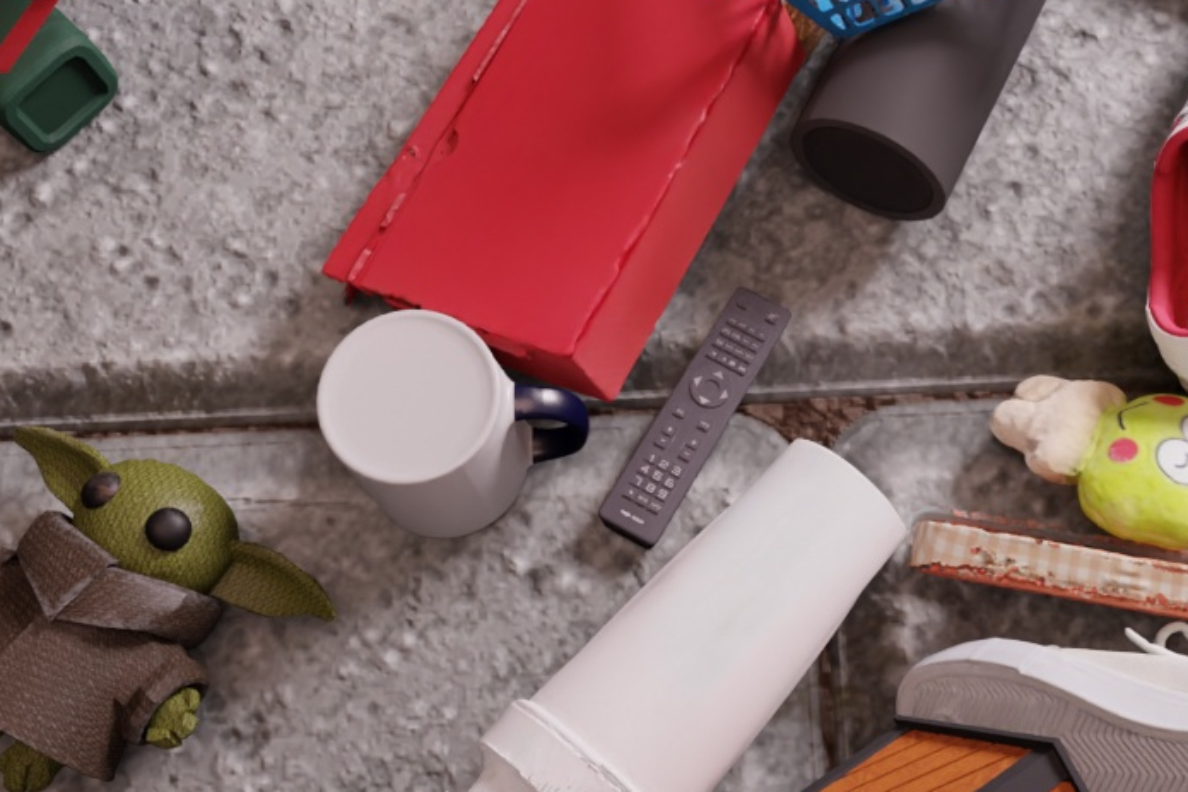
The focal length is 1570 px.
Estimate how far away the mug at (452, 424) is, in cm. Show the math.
Opposite edges: (360, 324), (516, 501)
Real span ~ 10.6 cm
Apparent span = sqrt((516 - 360)**2 + (501 - 324)**2) = 236 px
Distance from the camera = focal length * real span / apparent span = 1570 * 10.6 / 236 = 70.5 cm
